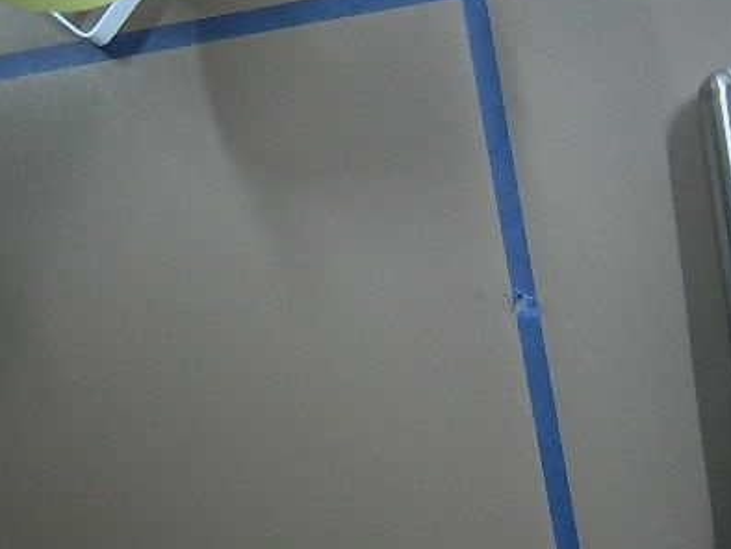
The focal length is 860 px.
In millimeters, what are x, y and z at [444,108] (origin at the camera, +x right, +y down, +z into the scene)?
(33, -69, 361)

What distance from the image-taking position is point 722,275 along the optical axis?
34.5cm

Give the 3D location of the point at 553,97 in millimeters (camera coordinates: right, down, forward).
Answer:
(78, -73, 357)

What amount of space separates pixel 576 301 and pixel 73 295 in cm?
21.0

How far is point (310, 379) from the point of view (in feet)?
1.197

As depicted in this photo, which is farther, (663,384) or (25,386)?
(25,386)

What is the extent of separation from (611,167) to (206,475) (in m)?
0.214

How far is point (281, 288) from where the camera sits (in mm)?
366

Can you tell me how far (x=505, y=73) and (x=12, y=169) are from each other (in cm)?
20.8

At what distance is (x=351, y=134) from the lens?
0.364 metres

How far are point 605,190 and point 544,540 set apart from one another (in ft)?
0.494

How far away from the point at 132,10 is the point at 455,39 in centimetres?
13.1

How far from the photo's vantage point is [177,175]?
0.370 meters

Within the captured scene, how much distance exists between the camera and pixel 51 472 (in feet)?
1.227

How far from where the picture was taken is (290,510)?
1.199ft

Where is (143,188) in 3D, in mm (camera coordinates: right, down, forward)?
(-91, -35, 371)

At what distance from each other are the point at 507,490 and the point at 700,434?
0.279 ft

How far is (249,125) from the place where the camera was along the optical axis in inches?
14.48

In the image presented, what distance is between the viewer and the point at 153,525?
1.215ft

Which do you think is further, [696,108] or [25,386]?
[25,386]
